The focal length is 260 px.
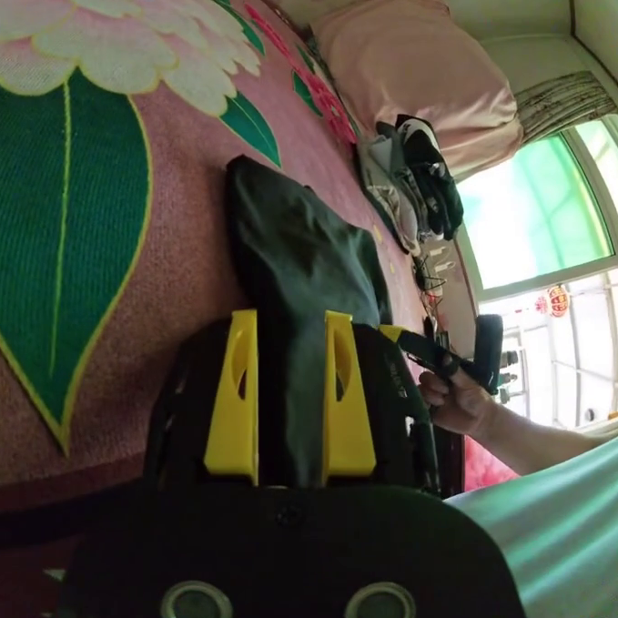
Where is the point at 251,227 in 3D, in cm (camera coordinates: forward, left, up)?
(18.7, 4.3, 6.3)

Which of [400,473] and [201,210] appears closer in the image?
[400,473]

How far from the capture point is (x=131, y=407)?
9.3 centimetres

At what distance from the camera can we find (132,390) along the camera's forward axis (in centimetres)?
9.6

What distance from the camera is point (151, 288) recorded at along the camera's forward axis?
11.9cm

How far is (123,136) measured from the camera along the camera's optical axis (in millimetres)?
115

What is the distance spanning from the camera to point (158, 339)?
4.52 inches

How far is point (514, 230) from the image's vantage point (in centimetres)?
123.2

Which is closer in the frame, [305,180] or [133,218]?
[133,218]

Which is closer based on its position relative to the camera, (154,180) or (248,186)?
(154,180)

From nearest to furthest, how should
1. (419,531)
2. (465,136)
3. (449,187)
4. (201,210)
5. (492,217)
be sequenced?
(419,531)
(201,210)
(449,187)
(465,136)
(492,217)

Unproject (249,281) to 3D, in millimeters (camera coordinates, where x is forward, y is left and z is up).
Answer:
(179, 42, 20)

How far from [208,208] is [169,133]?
0.07m

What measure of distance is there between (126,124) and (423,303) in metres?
1.09

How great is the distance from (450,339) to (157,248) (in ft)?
4.61

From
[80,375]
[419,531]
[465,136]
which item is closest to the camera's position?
[419,531]

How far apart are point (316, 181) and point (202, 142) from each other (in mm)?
227

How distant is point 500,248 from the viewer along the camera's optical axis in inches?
50.68

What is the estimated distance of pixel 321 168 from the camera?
41.8 centimetres

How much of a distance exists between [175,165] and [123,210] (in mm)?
61

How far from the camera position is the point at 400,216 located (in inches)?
29.19

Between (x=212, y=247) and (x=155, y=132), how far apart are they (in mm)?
99

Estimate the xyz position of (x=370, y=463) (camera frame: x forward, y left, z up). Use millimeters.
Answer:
(62, -18, -42)
